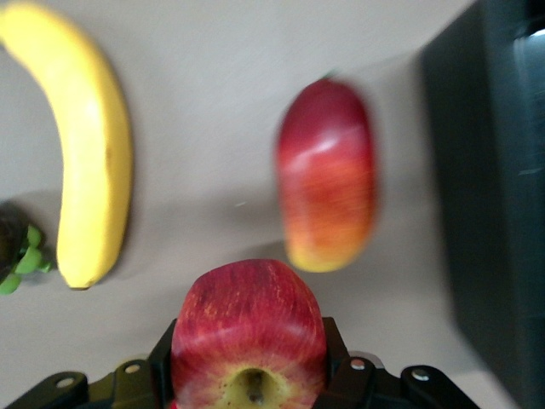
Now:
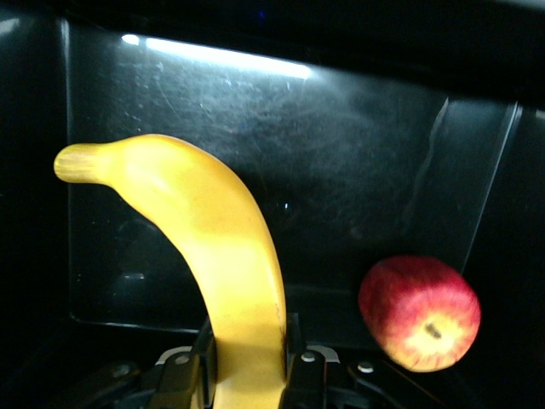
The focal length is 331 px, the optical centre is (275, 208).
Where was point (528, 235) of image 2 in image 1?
out of view
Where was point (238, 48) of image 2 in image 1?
out of view
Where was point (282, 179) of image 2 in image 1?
out of view
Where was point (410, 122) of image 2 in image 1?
out of view
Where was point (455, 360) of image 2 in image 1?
out of view
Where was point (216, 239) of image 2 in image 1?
out of view
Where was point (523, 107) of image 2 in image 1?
out of view
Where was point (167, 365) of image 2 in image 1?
on the gripper
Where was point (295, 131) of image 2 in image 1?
out of view
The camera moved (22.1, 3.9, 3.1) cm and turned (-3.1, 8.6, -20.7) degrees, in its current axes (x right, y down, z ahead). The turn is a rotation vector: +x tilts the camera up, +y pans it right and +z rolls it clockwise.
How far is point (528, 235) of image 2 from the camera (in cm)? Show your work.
Match in image 1: out of view, so can't triangulate
Depth: about 21.2 cm
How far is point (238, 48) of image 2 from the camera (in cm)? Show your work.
Match in image 1: out of view, so can't triangulate
Depth: about 20.8 cm
